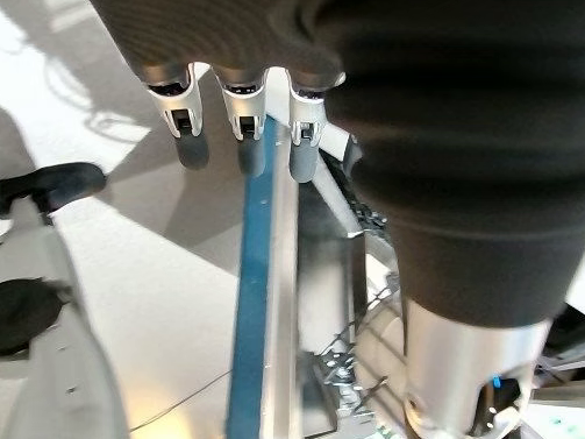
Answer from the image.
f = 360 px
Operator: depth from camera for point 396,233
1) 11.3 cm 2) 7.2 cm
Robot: 2
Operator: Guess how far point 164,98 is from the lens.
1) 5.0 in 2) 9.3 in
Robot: 1
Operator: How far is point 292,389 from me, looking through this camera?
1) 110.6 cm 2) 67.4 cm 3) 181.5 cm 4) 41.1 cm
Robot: 4
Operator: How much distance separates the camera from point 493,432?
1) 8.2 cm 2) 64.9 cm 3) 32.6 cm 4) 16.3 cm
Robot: 1
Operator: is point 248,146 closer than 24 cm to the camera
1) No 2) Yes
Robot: 2
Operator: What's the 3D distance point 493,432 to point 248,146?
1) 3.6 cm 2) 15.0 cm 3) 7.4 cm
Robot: 2
